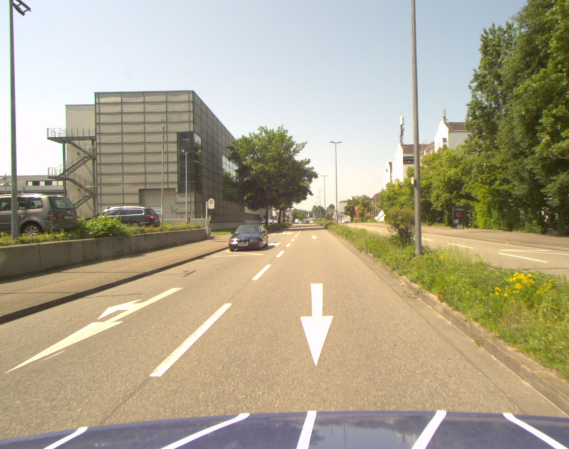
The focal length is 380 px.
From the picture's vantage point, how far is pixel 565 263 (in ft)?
40.5

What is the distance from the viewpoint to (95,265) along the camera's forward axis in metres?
14.3

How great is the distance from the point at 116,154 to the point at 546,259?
41505 millimetres

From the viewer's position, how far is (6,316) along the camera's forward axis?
286 inches

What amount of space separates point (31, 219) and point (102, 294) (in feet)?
19.8

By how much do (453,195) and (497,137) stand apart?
1454cm

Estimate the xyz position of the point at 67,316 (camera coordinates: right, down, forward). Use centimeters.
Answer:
(-401, 171, 751)

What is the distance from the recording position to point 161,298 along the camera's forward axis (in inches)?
349

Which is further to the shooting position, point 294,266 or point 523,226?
point 523,226

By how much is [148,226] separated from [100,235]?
23.2 ft

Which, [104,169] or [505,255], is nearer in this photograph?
[505,255]

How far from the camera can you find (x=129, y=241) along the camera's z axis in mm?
17176

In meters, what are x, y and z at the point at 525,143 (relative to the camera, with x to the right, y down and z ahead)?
(14.67, -4.92, 22.03)

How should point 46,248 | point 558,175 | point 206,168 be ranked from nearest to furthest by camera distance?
point 46,248 < point 558,175 < point 206,168

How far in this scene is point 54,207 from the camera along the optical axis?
48.8 feet

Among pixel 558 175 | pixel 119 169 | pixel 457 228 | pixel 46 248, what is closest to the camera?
pixel 46 248

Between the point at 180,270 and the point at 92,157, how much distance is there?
3641cm

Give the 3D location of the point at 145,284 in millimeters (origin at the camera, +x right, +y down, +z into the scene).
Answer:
(-3856, 1670, 11106)

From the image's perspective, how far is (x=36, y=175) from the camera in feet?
262

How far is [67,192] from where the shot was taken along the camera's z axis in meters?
47.7

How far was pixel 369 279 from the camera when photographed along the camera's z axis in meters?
9.95

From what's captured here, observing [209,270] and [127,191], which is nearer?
[209,270]

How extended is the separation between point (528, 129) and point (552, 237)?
7.95 meters
